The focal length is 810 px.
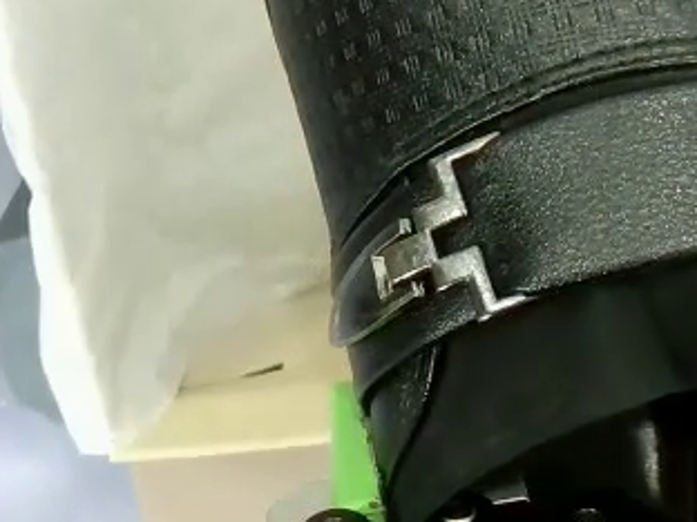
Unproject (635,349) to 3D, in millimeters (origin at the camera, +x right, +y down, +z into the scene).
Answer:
(36, 11, 98)

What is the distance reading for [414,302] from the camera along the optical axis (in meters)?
0.110

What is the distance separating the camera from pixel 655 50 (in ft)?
0.322

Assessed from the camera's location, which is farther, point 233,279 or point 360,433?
point 233,279

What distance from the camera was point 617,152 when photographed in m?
0.097

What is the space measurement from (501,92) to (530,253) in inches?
0.85

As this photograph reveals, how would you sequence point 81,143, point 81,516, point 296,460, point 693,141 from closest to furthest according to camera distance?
point 693,141 → point 81,143 → point 296,460 → point 81,516

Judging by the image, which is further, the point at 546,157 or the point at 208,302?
the point at 208,302

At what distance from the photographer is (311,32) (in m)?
0.128

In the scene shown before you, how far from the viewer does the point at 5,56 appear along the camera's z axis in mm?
200

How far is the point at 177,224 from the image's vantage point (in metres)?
0.288

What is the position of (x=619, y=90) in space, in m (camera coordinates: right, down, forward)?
(0.035, -0.021, 0.098)

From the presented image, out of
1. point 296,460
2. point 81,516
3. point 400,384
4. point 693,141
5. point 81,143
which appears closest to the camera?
point 693,141

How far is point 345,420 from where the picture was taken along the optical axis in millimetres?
136

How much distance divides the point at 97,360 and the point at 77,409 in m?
0.020

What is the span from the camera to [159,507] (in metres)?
0.415

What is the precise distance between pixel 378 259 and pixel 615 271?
0.034 m

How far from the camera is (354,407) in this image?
13.7 cm

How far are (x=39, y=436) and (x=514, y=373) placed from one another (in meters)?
1.547

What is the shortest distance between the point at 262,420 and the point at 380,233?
15.9cm

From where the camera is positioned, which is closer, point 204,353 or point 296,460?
point 204,353

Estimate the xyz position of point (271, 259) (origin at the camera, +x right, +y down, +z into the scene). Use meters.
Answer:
(-0.031, 0.000, 0.330)

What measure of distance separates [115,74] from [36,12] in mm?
43
